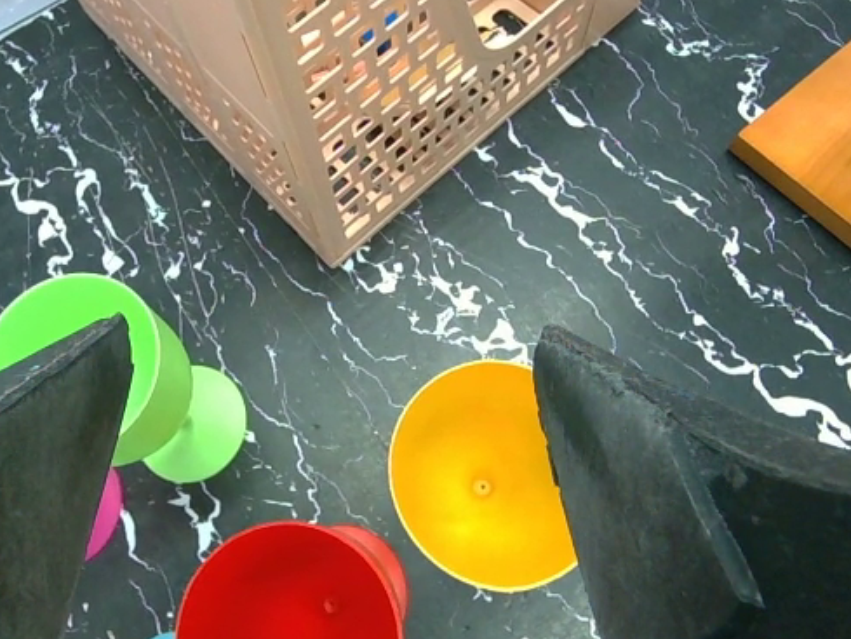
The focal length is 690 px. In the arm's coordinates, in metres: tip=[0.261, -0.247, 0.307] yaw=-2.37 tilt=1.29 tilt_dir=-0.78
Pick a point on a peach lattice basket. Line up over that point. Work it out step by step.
Peach lattice basket: pixel (347, 2)
Where the gripper would land: (382, 479)
Error right in the picture ≈ -0.002 m
Error up in the picture ≈ 0.165 m
Picture right, in the arm's axes = (cos(yaw), sin(yaw)) = (cos(-2.37), sin(-2.37)) = (-0.717, -0.697)
Picture up, in the arm's axes = (-sin(yaw), cos(yaw)) = (0.697, -0.717)
Move = error right × picture right + error up × picture up = -0.002 × (-0.717, -0.697) + 0.165 × (0.697, -0.717) = (0.116, -0.117) m
Goal = tip + move = (0.261, -0.247) + (0.116, -0.117) = (0.377, -0.364) m
Length of the move = √(0.116² + (-0.117)²) = 0.165 m
Lined up before the move (within 0.02 m)? 0.165 ≥ 0.02, so no
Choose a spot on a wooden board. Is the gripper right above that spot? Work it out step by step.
Wooden board: pixel (827, 145)
Where the gripper would land: (382, 479)
Error right in the picture ≈ 0.294 m
Error up in the picture ≈ 0.200 m
Picture right, in the arm's axes = (cos(yaw), sin(yaw)) = (cos(-2.37), sin(-2.37)) = (-0.717, -0.697)
Picture up, in the arm's axes = (-sin(yaw), cos(yaw)) = (0.697, -0.717)
Move = error right × picture right + error up × picture up = 0.294 × (-0.717, -0.697) + 0.200 × (0.697, -0.717) = (-0.071, -0.348) m
Goal = tip + move = (0.261, -0.247) + (-0.071, -0.348) = (0.190, -0.595) m
Length of the move = √((-0.071)² + (-0.348)²) = 0.355 m
Lined up (within 0.02 m)? 0.355 ≥ 0.02, so no
